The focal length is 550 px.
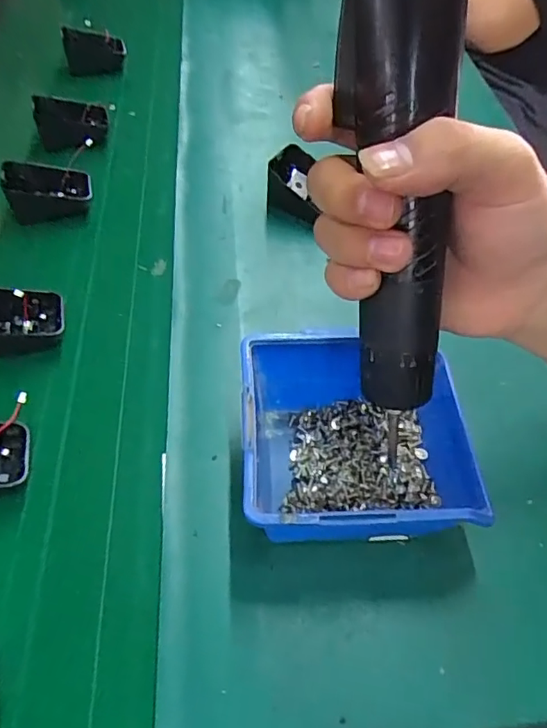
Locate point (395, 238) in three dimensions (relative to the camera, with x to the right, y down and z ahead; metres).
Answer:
(0.045, -0.046, 0.202)

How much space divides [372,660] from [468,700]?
4.6cm

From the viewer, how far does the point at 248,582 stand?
0.284m

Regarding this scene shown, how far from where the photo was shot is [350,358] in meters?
0.324

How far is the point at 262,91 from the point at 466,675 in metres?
0.580

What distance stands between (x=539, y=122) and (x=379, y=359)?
0.860 meters

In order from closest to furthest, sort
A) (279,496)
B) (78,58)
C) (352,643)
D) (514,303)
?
(514,303), (352,643), (279,496), (78,58)

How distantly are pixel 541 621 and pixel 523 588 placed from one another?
0.054 ft

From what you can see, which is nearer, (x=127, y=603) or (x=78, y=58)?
(x=127, y=603)

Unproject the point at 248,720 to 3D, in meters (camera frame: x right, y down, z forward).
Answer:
(-0.011, 0.162, 0.250)

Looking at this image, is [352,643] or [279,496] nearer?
[352,643]

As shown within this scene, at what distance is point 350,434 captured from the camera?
13.04 inches

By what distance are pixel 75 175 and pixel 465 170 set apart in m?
0.392

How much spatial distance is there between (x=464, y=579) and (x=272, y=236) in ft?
0.980

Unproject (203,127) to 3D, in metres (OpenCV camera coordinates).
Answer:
(-0.071, -0.239, 0.553)

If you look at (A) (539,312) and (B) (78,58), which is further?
(B) (78,58)

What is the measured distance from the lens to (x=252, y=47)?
0.670m

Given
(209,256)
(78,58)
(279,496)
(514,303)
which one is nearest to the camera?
(514,303)

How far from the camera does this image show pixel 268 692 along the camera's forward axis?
0.257 m

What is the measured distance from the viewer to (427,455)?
1.027ft

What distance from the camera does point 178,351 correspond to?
0.379 m

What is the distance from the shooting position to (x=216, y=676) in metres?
0.259

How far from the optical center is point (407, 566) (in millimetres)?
292
